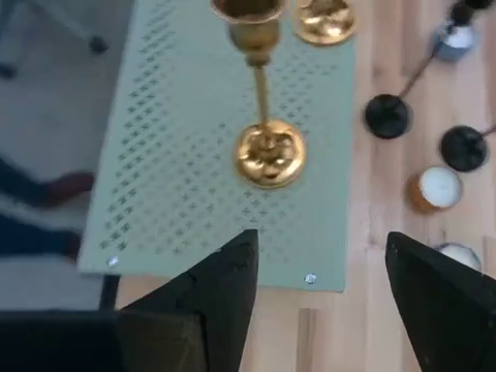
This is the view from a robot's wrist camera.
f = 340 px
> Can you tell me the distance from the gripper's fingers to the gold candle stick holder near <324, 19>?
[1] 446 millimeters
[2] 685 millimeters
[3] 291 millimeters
[3] 291 millimeters
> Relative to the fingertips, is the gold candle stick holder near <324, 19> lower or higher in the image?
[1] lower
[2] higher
[2] higher
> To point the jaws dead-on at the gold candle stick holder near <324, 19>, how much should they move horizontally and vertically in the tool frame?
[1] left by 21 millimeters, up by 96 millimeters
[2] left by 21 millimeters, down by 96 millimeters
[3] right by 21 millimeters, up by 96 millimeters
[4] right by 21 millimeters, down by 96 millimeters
[3] right by 21 millimeters, up by 96 millimeters
